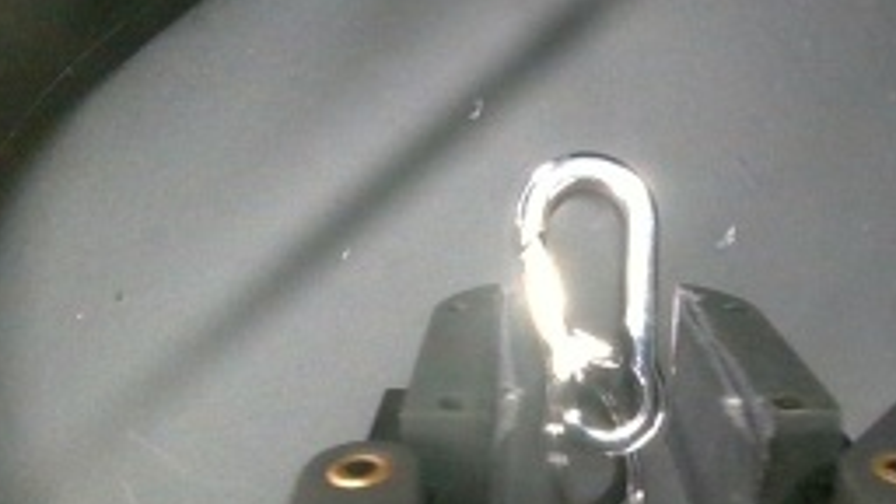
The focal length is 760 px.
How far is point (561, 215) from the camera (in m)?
0.129
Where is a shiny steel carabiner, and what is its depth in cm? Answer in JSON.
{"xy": [582, 355], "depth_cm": 10.9}
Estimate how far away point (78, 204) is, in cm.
12.4
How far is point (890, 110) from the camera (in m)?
0.135
